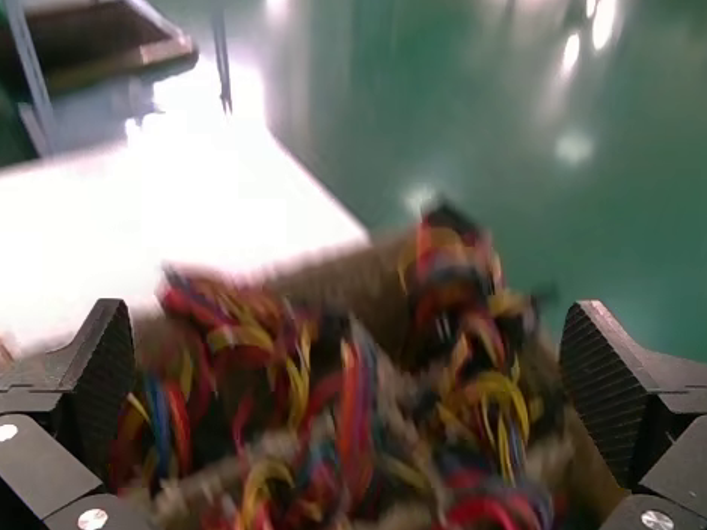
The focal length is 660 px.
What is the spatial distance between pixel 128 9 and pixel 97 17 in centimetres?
10.3

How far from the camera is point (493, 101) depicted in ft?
7.788

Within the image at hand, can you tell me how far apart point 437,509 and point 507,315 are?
0.371ft

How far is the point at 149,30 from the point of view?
193.9 centimetres

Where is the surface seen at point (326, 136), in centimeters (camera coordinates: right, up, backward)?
(-9.5, 43.1, -221.4)

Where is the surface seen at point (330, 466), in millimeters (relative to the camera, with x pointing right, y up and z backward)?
(-12, -99, -320)

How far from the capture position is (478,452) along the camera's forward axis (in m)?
0.328

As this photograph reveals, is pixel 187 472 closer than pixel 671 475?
No

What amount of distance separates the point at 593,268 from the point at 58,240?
4.465 feet

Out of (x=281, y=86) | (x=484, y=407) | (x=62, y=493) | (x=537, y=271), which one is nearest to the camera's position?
(x=62, y=493)

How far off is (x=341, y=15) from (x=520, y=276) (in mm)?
1750

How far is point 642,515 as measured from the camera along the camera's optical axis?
0.080 meters

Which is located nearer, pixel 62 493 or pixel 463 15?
pixel 62 493

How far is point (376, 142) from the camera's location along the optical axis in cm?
218.0

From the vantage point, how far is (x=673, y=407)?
0.107 metres

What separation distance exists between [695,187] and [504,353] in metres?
1.899

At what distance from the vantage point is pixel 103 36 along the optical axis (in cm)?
190.8

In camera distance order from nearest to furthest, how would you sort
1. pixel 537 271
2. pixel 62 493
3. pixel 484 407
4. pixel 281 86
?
pixel 62 493
pixel 484 407
pixel 537 271
pixel 281 86

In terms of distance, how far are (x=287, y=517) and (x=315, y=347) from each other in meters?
0.098

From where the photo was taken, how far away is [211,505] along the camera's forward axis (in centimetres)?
31.8

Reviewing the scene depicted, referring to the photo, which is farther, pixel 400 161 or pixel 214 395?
pixel 400 161

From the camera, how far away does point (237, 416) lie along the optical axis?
367 mm

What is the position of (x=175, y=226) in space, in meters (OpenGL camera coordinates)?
(-0.223, 0.048, -0.807)
